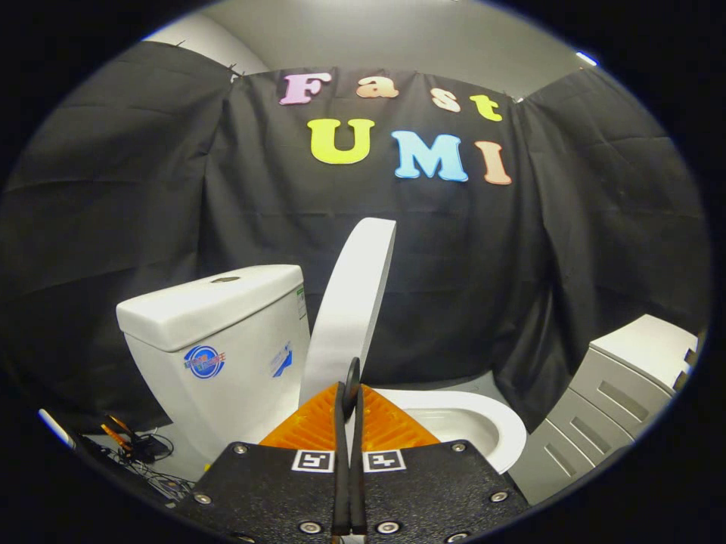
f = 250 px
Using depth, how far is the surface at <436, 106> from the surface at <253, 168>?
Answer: Somewhere around 112.5 cm.
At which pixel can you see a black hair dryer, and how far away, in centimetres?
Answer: I don't see the black hair dryer anywhere in the frame.
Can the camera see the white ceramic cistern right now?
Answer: Yes.
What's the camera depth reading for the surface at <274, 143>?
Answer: Roughly 102.3 cm.
